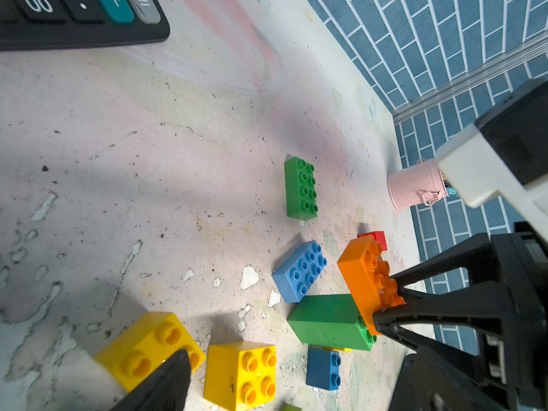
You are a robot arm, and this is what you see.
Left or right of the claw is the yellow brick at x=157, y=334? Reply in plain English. Relative to the gripper, the yellow brick at x=157, y=334 is on the left.
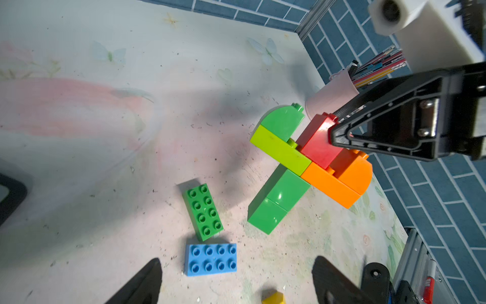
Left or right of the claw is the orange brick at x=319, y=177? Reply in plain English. Relative to the gripper, the orange brick at x=319, y=177 is on the right.
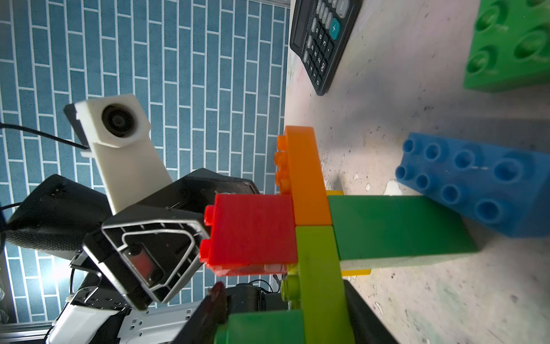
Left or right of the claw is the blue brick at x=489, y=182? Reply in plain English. Relative to the gripper, the blue brick at x=489, y=182 is on the right.
